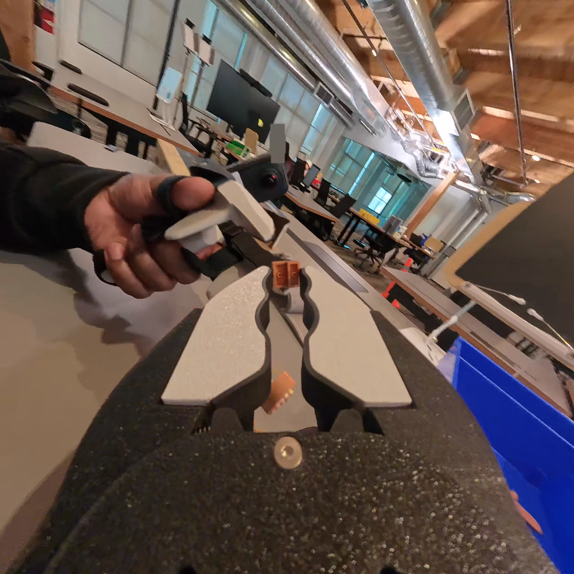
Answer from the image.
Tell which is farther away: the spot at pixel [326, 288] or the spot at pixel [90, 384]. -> The spot at pixel [90, 384].
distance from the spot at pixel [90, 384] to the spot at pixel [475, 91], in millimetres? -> 5735 mm.
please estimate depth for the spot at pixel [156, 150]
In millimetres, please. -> 582 mm.
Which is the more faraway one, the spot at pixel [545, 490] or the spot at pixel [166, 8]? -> The spot at pixel [166, 8].
